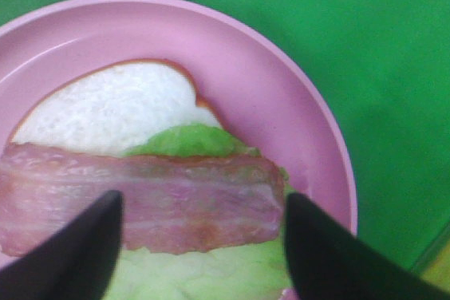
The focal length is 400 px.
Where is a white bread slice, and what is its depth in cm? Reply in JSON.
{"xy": [112, 108], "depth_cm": 17.7}
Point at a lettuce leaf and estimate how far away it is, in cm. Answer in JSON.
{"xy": [191, 292], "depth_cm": 18.5}
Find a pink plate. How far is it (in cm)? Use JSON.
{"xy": [270, 76], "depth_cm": 19.0}
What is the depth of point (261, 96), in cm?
19.9
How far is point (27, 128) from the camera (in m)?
0.17
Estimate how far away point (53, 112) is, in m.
0.17
